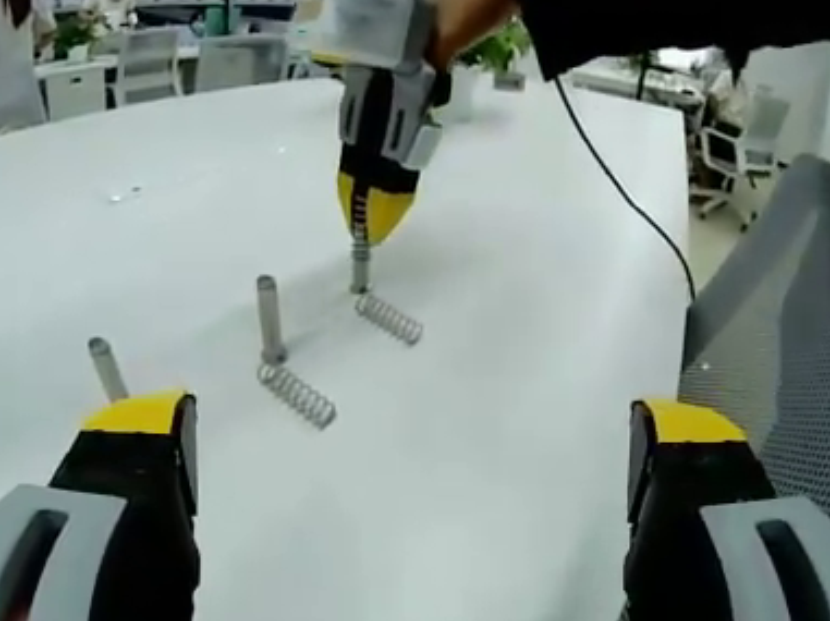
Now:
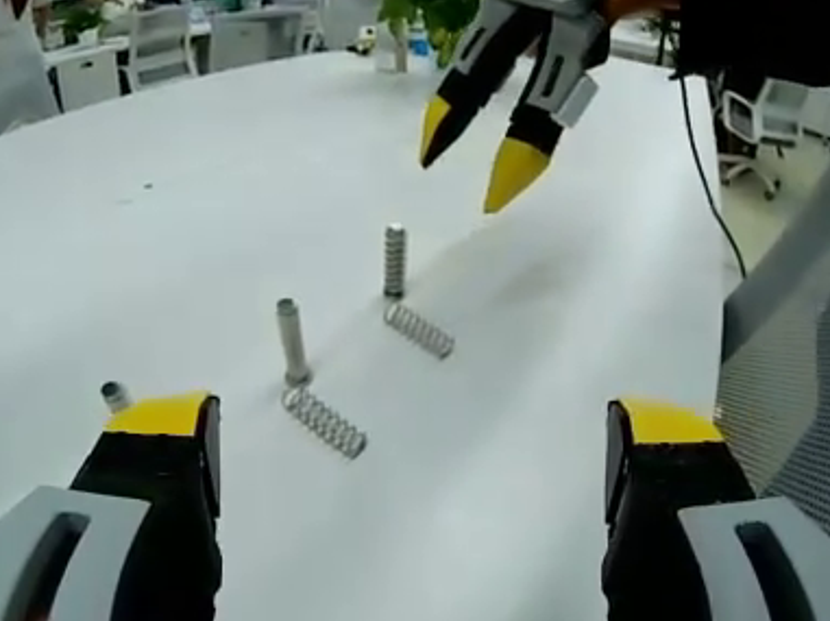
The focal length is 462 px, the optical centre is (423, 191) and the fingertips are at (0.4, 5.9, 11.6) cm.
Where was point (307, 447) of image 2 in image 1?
[280, 417]
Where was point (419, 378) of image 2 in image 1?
[389, 360]
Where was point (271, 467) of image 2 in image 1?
[245, 433]
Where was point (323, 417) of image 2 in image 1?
[295, 388]
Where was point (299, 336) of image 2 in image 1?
[276, 314]
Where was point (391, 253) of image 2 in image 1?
[357, 257]
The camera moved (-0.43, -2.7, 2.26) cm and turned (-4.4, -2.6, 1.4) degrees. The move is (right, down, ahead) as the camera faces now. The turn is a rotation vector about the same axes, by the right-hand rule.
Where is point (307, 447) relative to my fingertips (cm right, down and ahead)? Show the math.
Match in image 1: (280, 417)
Lens distortion: too large to triangulate
Depth ≈ 20.8 cm
Right of the camera ≈ -6.0 cm
Down from the camera ≈ 13.3 cm
Offset = (right, down, depth) − fingertips = (-6.0, 13.3, 20.8) − (0.4, 5.9, 11.6) = (-6.4, 7.4, 9.2) cm
Between the fingers? no
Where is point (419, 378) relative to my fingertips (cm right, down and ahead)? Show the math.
Match in image 1: (389, 360)
Lens distortion: small
Without the rotation = (389, 360) rotated by (4.4, 2.6, -1.4) degrees = (414, 321)
Parallax in y = 321 − 378 = -57 px
Pixels from centre = 321 − 191 = 130 px
Depth = (focal length × move down − pixels from centre × move ahead) ÷ parallax = (462 × (-2.7) − 130 × 2.26) ÷ (-57) = (-1247.4 − 293.8) ÷ (-57) = -1541.2 ÷ (-57) = 27.0 cm
Right of the camera ≈ -0.2 cm
Down from the camera ≈ 11.6 cm
Offset = (right, down, depth) − fingertips = (-0.2, 11.6, 27.0) − (0.4, 5.9, 11.6) = (-0.6, 5.7, 15.4) cm
Between the fingers? no
